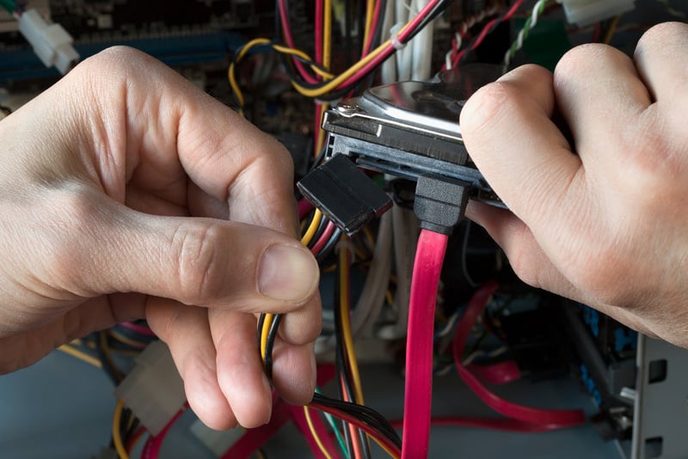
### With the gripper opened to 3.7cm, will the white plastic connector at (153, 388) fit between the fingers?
Yes

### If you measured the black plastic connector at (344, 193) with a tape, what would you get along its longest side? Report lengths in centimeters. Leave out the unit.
2.2

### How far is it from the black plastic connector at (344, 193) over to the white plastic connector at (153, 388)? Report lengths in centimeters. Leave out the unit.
11.9

